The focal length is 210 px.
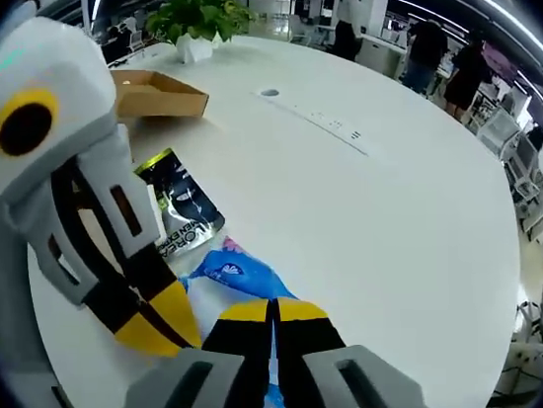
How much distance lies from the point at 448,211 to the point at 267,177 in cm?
29.4

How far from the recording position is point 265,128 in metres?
0.33

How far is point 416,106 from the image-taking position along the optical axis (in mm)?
488

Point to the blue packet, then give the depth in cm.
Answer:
(238, 273), 13.4 cm

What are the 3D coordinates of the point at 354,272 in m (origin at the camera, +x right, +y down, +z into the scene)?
(0.085, 0.069, 0.192)

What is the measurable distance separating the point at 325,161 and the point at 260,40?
101.5cm

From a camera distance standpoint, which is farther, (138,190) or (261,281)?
(261,281)

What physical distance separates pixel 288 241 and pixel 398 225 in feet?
0.47

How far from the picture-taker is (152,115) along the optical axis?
0.812 feet

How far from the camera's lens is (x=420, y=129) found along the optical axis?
0.39 metres

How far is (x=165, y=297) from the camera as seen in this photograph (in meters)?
0.09

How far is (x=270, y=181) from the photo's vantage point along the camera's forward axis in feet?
0.85

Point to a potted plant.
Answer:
(193, 21)

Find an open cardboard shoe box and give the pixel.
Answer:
(154,92)

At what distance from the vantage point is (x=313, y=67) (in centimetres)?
57.2

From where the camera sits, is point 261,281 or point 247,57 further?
point 247,57

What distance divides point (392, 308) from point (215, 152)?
29.8 cm

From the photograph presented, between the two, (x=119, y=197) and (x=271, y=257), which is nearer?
(x=119, y=197)

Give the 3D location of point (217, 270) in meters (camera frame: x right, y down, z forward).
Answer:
(-0.037, 0.045, 0.134)

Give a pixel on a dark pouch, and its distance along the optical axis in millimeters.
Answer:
[179, 210], 222 millimeters

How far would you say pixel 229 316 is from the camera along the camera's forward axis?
0.268ft
